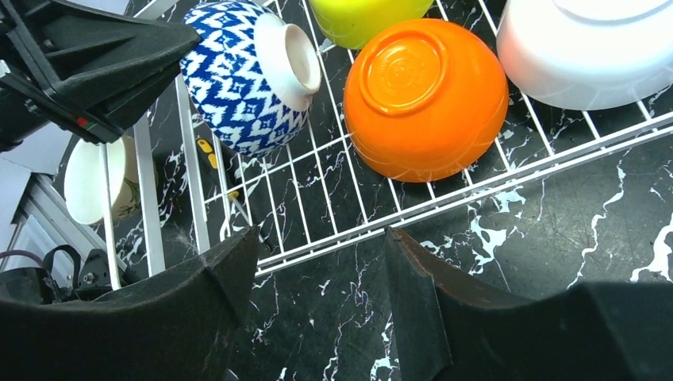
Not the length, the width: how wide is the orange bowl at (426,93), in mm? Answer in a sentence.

I'd estimate 104 mm.

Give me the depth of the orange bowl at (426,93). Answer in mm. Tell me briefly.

About 198 mm from the camera.

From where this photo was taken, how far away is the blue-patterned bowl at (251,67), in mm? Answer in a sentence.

It's about 210 mm away.

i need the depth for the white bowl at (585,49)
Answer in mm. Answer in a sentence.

It's about 176 mm away.

